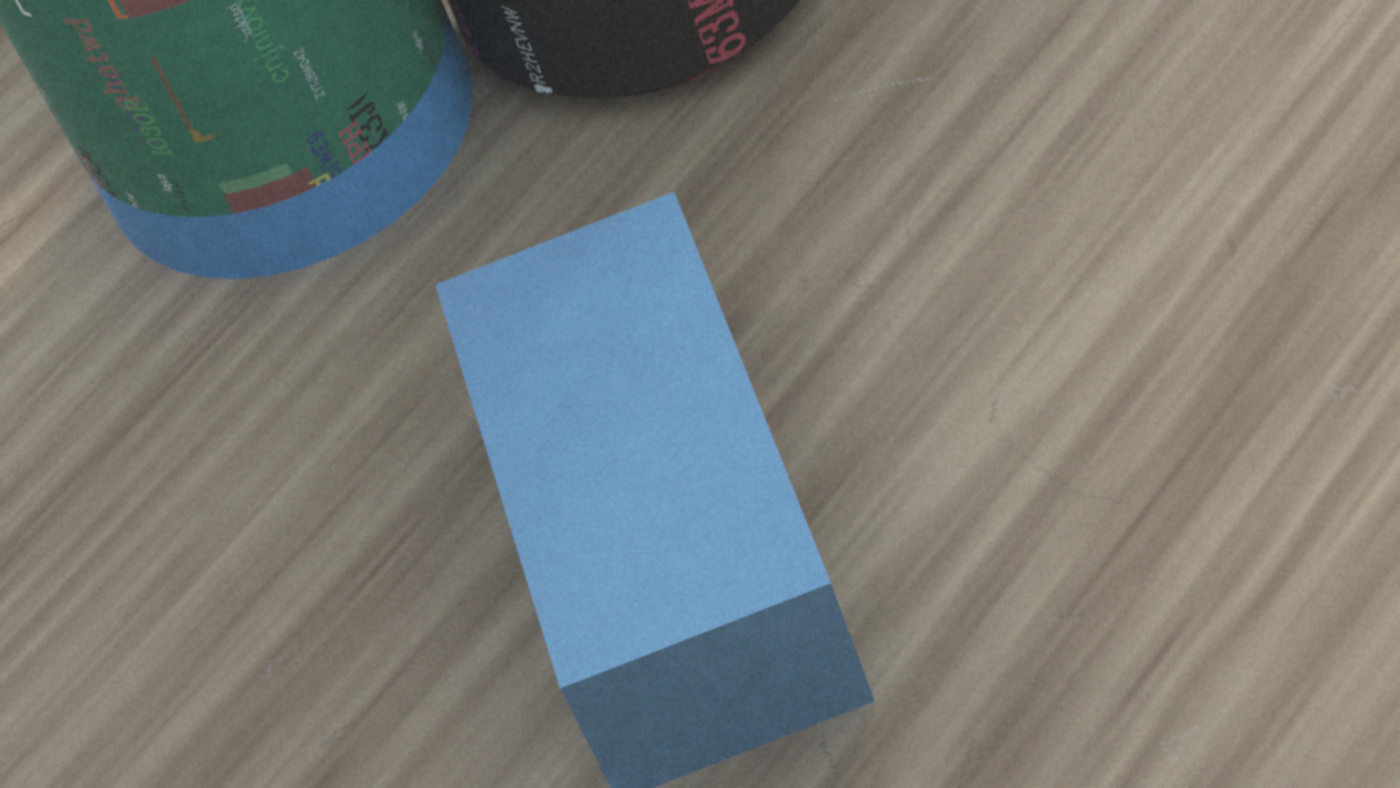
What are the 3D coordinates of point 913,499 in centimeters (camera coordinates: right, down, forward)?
(3.0, 1.5, 42.7)

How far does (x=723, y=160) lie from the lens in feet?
1.576

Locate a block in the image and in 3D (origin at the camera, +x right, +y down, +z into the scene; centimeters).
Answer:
[649,500], at (-0.7, 1.4, 40.3)

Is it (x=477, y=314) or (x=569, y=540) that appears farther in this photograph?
(x=477, y=314)

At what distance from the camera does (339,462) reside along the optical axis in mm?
460

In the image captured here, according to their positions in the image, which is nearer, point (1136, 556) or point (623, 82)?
point (1136, 556)

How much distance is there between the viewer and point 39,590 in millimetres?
459

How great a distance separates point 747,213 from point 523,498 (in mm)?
81

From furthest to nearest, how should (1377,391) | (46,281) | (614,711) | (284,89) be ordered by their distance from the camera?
(46,281) > (284,89) > (1377,391) > (614,711)

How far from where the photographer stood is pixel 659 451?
408mm

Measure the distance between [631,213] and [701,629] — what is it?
7.7cm

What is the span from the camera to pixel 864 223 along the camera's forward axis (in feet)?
1.521

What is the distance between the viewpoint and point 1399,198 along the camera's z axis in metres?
0.440

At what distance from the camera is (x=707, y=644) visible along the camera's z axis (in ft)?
1.276

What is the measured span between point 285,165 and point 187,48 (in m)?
0.028

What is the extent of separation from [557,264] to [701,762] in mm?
77

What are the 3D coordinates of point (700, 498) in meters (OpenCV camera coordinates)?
(0.000, 0.014, 0.401)

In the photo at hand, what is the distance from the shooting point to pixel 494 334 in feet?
1.411
